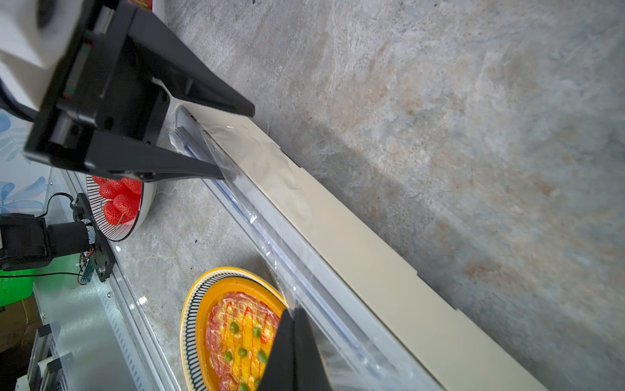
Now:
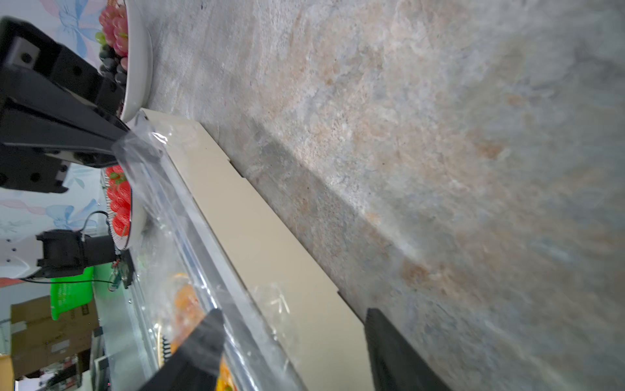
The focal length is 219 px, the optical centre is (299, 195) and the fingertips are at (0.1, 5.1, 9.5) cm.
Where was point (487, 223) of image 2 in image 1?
[537, 238]
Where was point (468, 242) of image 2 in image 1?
[521, 250]
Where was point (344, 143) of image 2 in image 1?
[421, 166]
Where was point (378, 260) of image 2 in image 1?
[444, 260]
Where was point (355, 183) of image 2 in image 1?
[428, 199]
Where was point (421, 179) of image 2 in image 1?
[489, 202]
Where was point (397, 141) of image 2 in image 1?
[471, 171]
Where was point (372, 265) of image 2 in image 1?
[438, 264]
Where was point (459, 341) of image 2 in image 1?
[507, 317]
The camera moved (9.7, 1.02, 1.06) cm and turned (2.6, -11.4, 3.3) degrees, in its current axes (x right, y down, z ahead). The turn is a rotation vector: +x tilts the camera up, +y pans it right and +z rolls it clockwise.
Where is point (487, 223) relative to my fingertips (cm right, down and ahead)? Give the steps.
In image 1: (537, 238)
Lens distortion: small
Without the rotation = (537, 238) rotated by (-2.6, 11.4, -3.3) degrees = (668, 244)
Parallax in x = 668 - 487 = 181 px
Pixels from centre = 668 - 299 = 369 px
Depth = (focal length · move right - pixels from centre · move ahead) / parallax = (219 · 9.7 - 369 · 1.06) / 181 = (2124.3 - 391.14) / 181 = 1733.16 / 181 = 9.6 cm
Right of the camera ≈ 8.3 cm
Down from the camera ≈ 1.1 cm
Offset = (right, down, depth) - fingertips = (8.3, 1.1, 9.6) - (0.1, 5.1, 9.5) = (8.2, -4.0, 0.1) cm
Is that point where the fingertips would close? no
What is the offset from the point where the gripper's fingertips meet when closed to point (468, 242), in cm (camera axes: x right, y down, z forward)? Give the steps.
In image 1: (521, 250)
Lens distortion: small
Without the rotation = (521, 250) rotated by (-2.6, 11.4, -3.3) degrees = (642, 260)
Parallax in x = 642 - 468 = 174 px
Pixels from centre = 642 - 299 = 343 px
Depth = (focal length · move right - pixels from centre · move ahead) / parallax = (219 · 9.7 - 343 · 1.06) / 174 = (2124.3 - 363.58) / 174 = 1760.72 / 174 = 10.1 cm
Right of the camera ≈ 7.8 cm
Down from the camera ≈ 2.0 cm
Offset = (right, down, depth) - fingertips = (7.8, 2.0, 10.1) - (0.1, 5.1, 9.5) = (7.7, -3.1, 0.6) cm
Is that point where the fingertips would close? no
